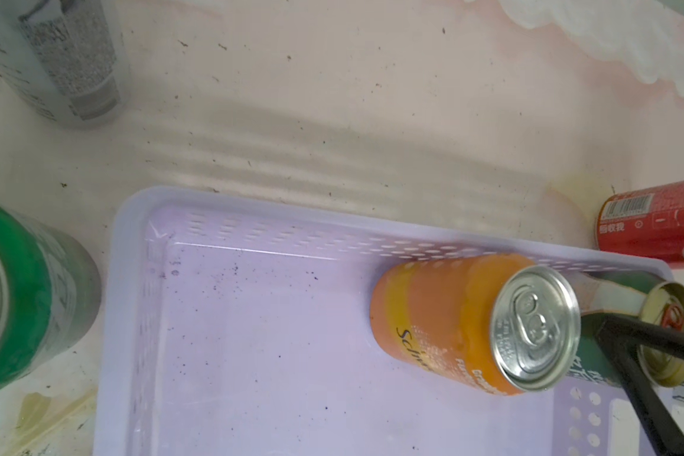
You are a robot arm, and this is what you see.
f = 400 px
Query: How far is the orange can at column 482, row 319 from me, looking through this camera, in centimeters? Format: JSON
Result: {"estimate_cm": 17.4}
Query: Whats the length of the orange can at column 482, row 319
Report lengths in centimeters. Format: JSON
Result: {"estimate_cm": 11.6}
